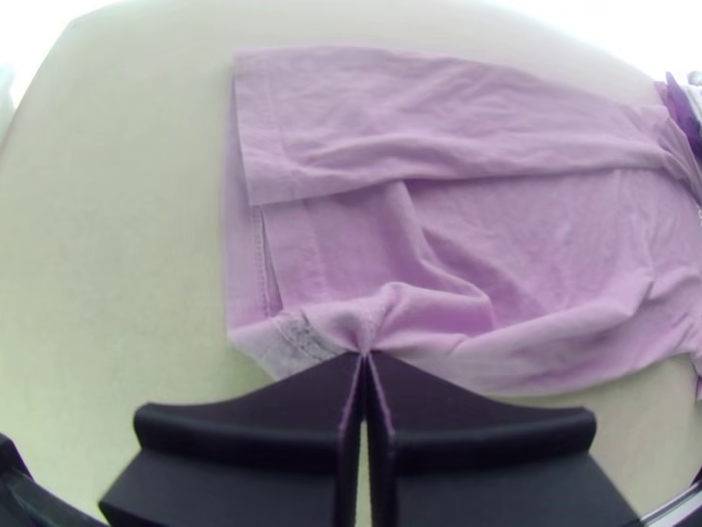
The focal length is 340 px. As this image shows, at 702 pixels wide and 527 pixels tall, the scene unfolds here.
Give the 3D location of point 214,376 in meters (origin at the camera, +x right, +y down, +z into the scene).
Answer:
(-0.068, 0.055, 0.150)

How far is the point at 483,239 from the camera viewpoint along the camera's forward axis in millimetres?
193

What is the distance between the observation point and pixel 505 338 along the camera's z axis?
6.04 inches

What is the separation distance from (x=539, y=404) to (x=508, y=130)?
0.201 meters

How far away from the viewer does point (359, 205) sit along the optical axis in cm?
18.4

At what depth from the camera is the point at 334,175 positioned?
0.181 meters

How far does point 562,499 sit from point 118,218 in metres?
0.221

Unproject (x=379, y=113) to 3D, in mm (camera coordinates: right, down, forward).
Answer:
(19, -101, 212)

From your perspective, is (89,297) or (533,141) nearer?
(89,297)

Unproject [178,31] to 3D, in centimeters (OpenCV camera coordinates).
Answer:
(-15.4, -20.5, 21.6)

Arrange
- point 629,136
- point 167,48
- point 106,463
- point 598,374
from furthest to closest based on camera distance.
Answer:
1. point 629,136
2. point 167,48
3. point 598,374
4. point 106,463

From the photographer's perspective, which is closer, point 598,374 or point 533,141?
point 598,374

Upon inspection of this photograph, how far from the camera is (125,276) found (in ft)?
0.511

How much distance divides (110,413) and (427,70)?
1.034 ft

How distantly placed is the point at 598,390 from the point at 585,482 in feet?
0.694

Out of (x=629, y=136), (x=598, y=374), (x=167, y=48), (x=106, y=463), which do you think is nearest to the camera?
(x=106, y=463)

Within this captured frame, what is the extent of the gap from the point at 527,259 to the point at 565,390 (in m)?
0.090

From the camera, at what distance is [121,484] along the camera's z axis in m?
0.031

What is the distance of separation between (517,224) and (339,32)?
21.0 cm

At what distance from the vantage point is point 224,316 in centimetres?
16.0

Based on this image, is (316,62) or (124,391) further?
(316,62)

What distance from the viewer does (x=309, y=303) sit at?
166 mm

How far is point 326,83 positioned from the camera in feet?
0.701
